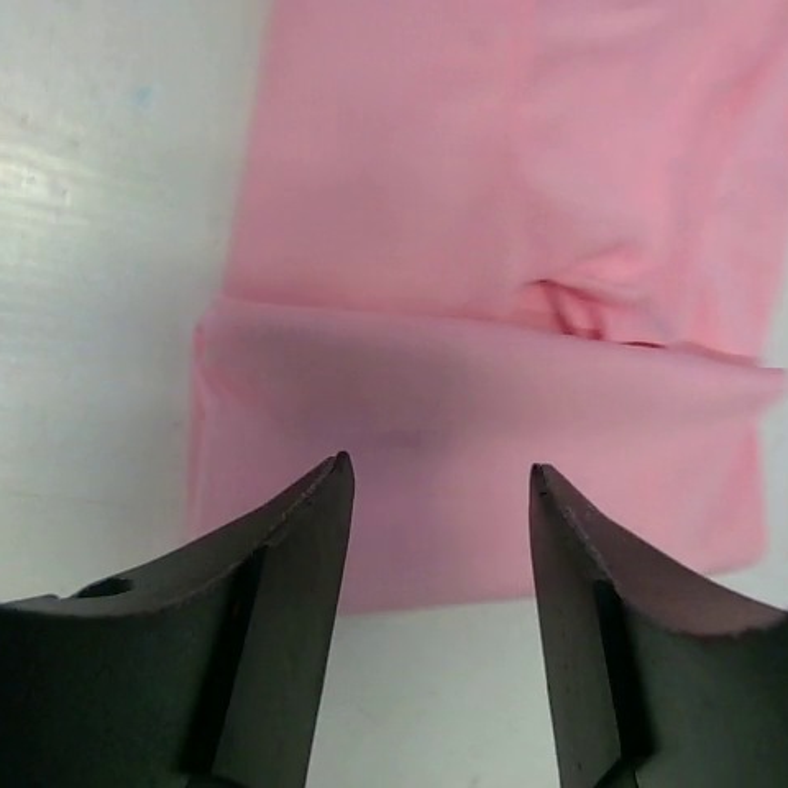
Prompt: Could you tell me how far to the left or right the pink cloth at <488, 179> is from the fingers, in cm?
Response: 1.2 to the right

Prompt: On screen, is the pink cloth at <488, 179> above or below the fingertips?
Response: above

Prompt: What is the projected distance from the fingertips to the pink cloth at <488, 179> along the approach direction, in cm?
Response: 11.7

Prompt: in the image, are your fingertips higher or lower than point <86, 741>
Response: higher

